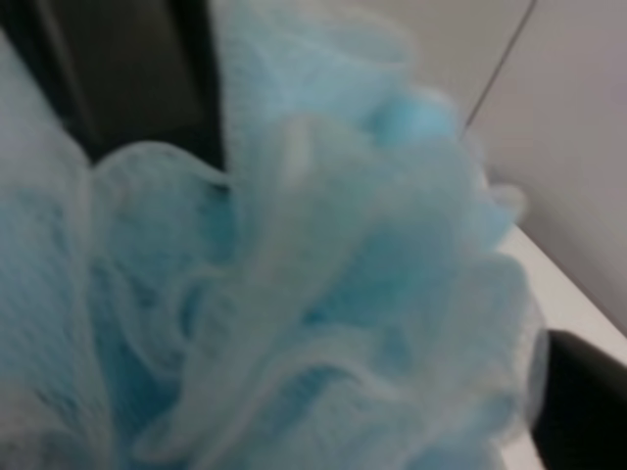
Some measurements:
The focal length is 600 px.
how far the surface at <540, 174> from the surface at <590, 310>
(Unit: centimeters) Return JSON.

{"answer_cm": 14.8}

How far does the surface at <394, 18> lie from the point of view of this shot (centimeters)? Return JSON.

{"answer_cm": 61.1}

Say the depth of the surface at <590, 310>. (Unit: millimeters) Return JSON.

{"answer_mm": 495}

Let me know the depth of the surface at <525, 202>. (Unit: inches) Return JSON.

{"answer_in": 22.3}

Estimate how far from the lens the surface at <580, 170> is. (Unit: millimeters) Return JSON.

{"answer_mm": 557}

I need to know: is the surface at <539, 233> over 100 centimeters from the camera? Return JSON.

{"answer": false}

